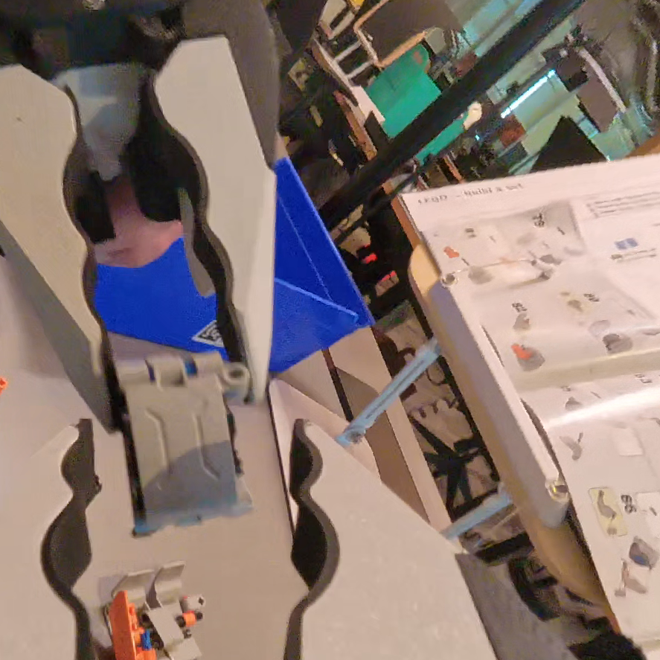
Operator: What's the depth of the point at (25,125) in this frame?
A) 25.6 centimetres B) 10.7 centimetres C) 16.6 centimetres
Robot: C) 16.6 centimetres
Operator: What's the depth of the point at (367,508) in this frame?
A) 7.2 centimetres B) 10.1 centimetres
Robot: B) 10.1 centimetres
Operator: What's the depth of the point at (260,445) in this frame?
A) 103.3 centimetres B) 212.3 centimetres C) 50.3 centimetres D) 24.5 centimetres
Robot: C) 50.3 centimetres
